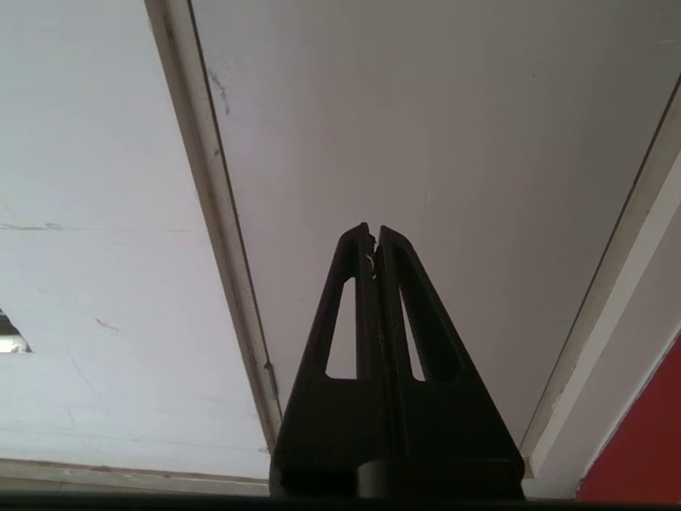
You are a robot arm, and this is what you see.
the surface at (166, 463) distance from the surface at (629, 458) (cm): 98.4
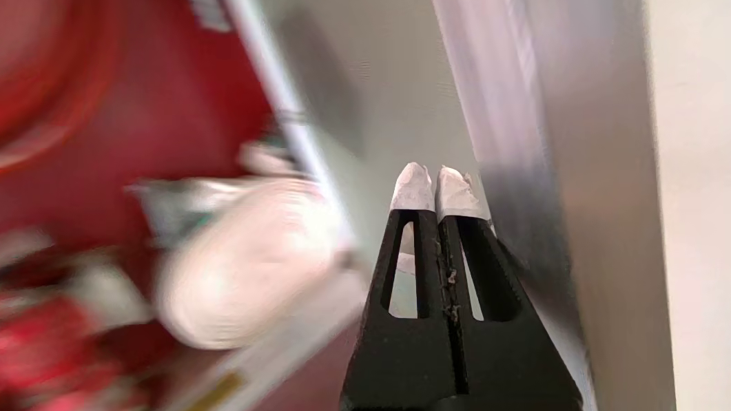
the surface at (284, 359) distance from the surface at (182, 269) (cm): 20.4
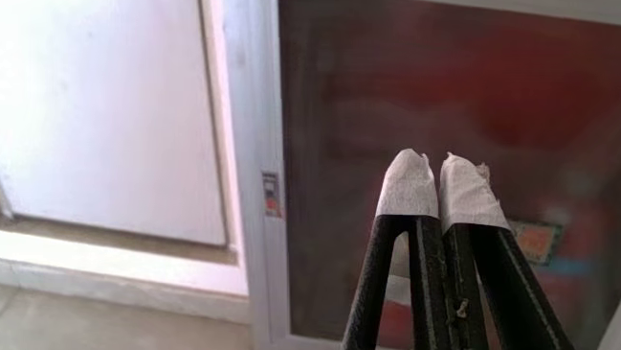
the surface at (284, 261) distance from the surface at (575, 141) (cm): 51.9
